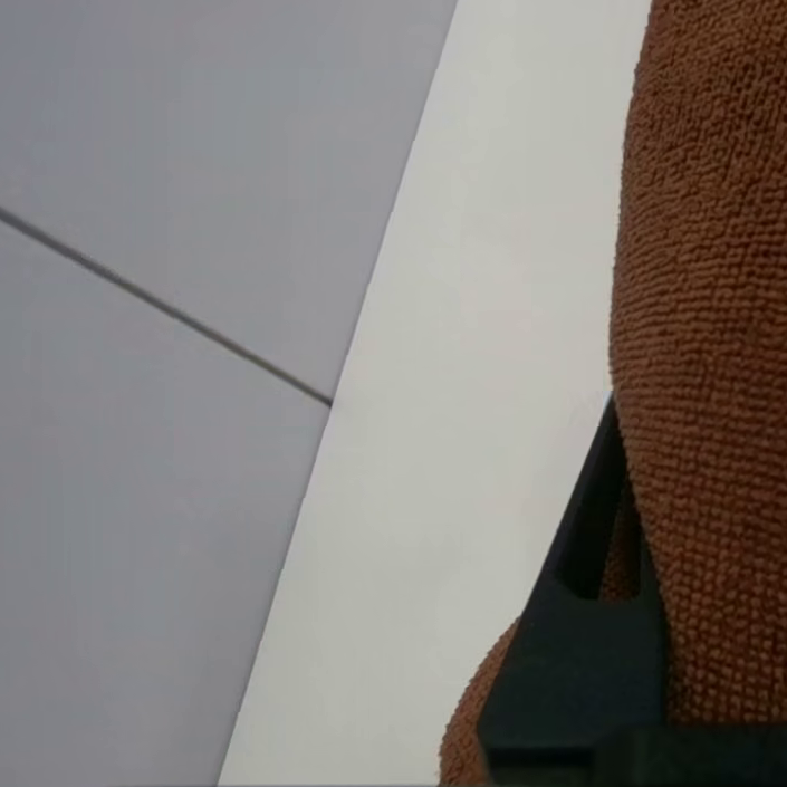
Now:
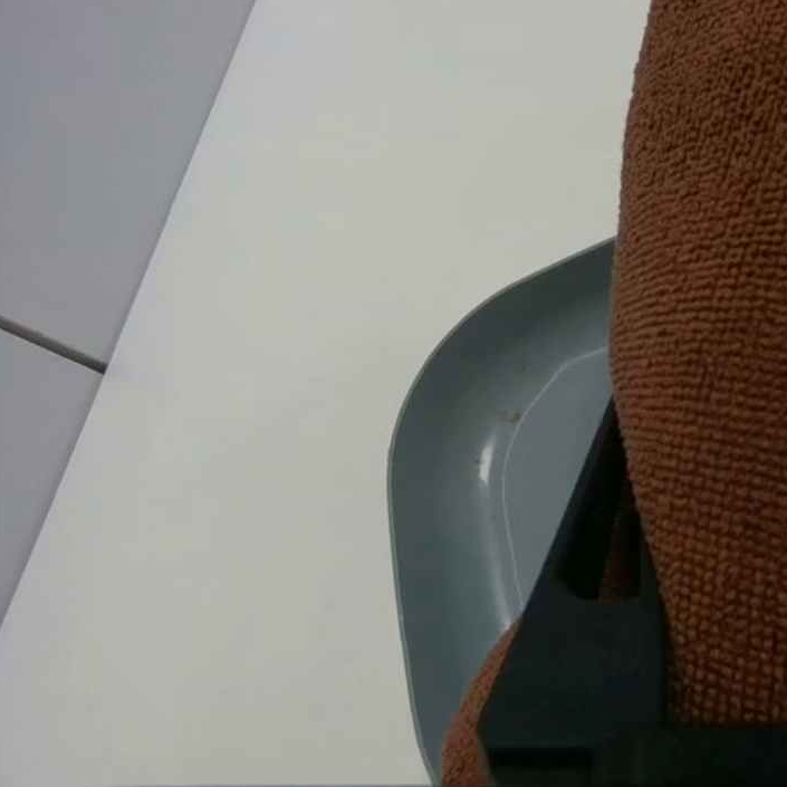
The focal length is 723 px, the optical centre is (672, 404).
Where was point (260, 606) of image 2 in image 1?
[470, 577]
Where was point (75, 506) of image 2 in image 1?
[319, 505]
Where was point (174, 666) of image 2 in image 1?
[408, 621]
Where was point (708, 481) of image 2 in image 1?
on the gripper
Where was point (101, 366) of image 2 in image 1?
[328, 400]
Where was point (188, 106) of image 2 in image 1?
[380, 196]
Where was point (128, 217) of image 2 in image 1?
[345, 286]
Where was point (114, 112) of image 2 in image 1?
[337, 207]
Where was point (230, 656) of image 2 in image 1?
[450, 613]
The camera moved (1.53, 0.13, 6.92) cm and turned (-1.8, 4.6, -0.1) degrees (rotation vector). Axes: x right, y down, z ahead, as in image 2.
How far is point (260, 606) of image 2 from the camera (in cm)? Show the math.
Match in image 1: (470, 577)
Lens distortion: small
With the camera's turn undone = (470, 577) rotated by (1.8, -4.6, 0.1) degrees = (407, 557)
Shift in x = 407 - 260 = 147 px
Pixels from centre = 407 - 672 = -265 px
Depth = (focal length · move right - pixels from centre · move ahead) / shift = (723 · 1.53 - (-265) · 6.92) / 147 = (1106.19 - (-1833.8)) / 147 = 2939.99 / 147 = 20.0 cm
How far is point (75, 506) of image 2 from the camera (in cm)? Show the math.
Match in image 1: (319, 505)
Lens distortion: too large to triangulate
Depth by eye ≈ 23.4 cm
